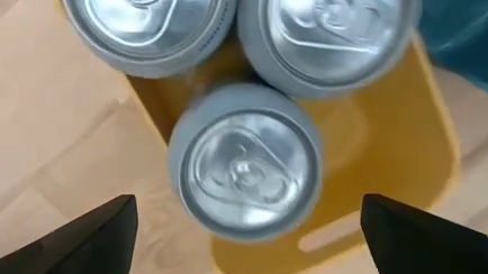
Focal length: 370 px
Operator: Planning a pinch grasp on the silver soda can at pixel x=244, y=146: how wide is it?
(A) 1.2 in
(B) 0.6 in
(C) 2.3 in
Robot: C
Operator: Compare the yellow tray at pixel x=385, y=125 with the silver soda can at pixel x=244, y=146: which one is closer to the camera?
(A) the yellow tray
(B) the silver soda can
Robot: B
